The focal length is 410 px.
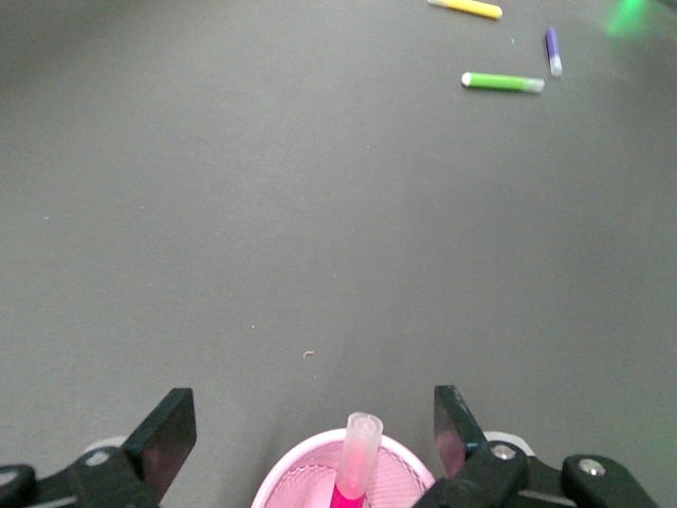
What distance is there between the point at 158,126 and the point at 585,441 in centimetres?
45.5

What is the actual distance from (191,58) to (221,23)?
0.086 meters

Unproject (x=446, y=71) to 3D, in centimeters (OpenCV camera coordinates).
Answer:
(14.6, -25.9, 56.5)

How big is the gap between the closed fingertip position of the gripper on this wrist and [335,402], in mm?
127

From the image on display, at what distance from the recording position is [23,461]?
0.748ft

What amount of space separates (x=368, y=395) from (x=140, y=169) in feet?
0.883

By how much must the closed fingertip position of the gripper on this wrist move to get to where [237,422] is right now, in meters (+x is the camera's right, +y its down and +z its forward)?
(-0.057, 0.044, 0.100)

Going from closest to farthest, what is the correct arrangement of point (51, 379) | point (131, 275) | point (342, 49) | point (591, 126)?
1. point (51, 379)
2. point (131, 275)
3. point (342, 49)
4. point (591, 126)

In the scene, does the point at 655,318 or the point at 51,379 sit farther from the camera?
the point at 655,318

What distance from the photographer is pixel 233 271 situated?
0.322 m

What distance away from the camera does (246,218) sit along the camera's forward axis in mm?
353

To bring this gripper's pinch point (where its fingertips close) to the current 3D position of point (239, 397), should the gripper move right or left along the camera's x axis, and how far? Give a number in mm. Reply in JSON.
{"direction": "left", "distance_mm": 58}

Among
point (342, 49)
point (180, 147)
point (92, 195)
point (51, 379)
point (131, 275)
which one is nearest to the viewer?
point (51, 379)

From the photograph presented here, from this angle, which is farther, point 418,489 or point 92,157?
point 92,157

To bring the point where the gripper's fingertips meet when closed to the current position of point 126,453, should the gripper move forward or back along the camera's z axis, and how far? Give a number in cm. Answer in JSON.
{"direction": "back", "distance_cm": 5.2}

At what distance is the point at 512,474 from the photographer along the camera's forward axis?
96 mm

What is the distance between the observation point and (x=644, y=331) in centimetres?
38.6

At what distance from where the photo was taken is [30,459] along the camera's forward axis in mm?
229

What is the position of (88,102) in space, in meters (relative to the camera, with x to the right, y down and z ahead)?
(-0.239, -0.148, 0.383)

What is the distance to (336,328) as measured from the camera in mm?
317

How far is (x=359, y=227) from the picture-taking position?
37.6 cm

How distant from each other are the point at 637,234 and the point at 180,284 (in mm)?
486

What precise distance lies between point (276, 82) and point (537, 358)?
0.391m

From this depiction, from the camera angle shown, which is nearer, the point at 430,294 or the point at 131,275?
the point at 131,275

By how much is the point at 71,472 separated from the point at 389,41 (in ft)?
1.992

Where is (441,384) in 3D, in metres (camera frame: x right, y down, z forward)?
(0.076, 0.096, 0.311)

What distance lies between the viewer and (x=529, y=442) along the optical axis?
0.301 meters
